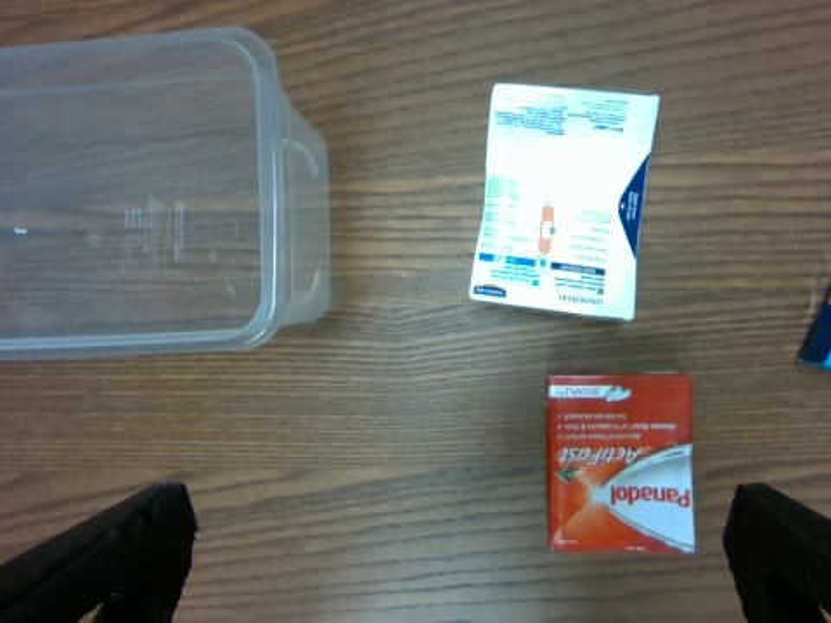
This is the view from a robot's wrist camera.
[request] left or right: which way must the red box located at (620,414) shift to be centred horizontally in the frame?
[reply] Left
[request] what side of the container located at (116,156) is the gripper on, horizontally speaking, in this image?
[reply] Right
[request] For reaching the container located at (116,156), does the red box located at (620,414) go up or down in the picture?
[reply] Up
